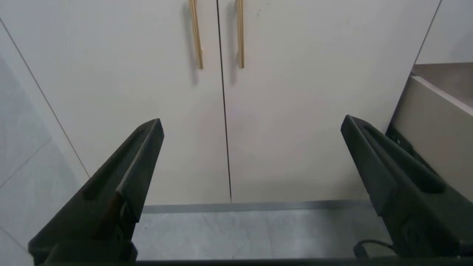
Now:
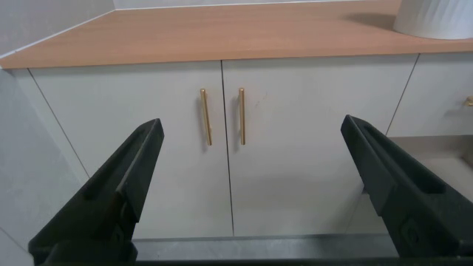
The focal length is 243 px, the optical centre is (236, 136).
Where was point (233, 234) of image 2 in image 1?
[230, 201]
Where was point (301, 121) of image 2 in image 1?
[311, 39]
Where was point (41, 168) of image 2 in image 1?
out of view
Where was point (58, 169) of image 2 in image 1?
[19, 104]
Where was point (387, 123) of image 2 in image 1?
[420, 42]
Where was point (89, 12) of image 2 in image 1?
out of view
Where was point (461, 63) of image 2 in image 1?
out of view
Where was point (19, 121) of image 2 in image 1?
out of view
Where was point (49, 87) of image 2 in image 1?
out of view
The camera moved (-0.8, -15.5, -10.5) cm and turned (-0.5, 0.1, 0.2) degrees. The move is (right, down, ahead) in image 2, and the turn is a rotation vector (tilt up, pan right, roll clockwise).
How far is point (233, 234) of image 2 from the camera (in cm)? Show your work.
In image 1: (230, 201)
Lens distortion: small
With the camera's turn undone = (230, 201) rotated by (0.5, -0.1, -0.2) degrees = (230, 199)
Parallax in y = 199 − 234 = -35 px
Pixels from centre = 199 − 136 = 63 px
Depth = (focal length × move down − pixels from centre × move ahead) / parallax = (243 × (-15.5) − 63 × (-10.5)) / (-35) = (-3766.5 − (-661.5)) / (-35) = -3105 / (-35) = 88.7 cm
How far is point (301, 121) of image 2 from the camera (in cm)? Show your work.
In image 1: (311, 39)
Lens distortion: small
With the camera's turn undone = (311, 39) rotated by (0.5, -0.1, -0.2) degrees = (310, 36)
Parallax in y = 36 − 121 = -85 px
Pixels from centre = 36 − 136 = -100 px
Depth = (focal length × move down − pixels from centre × move ahead) / parallax = (243 × (-15.5) − (-100) × (-10.5)) / (-85) = (-3766.5 − 1050) / (-85) = -4816.5 / (-85) = 56.7 cm
